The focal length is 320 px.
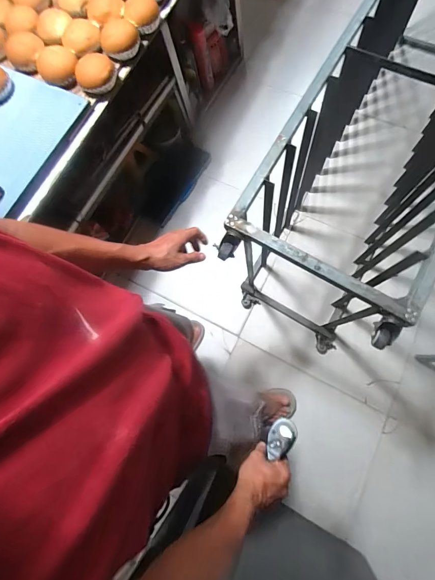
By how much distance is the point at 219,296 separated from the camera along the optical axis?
1.345m

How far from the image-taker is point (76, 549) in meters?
0.181

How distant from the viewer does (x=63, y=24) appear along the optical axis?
78.7 centimetres

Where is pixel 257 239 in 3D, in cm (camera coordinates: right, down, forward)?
(8.0, -10.4, 62.5)

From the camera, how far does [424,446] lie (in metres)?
1.163

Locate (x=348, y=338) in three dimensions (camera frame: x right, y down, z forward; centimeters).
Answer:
(50.5, 17.2, 126.4)

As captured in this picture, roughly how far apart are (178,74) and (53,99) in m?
0.582

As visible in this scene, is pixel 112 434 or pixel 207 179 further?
pixel 207 179

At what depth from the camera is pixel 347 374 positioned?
1.245 m

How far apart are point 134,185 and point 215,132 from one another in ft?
1.955

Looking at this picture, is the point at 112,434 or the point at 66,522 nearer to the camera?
the point at 66,522

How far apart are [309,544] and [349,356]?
2.001 feet

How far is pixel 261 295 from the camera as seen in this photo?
1.316 metres

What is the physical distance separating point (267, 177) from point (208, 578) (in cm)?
60.9

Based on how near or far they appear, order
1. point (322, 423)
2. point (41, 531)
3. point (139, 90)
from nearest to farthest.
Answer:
point (41, 531), point (139, 90), point (322, 423)

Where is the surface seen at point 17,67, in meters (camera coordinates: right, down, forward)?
(-0.529, -0.592, 0.797)

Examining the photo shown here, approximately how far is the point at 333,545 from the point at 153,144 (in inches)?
63.74

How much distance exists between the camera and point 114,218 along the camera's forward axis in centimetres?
130.6

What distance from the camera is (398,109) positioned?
1387 mm

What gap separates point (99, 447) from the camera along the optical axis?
227 mm

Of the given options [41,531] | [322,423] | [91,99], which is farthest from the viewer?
[322,423]

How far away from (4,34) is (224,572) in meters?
1.246

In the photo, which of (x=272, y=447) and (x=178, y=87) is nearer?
(x=272, y=447)
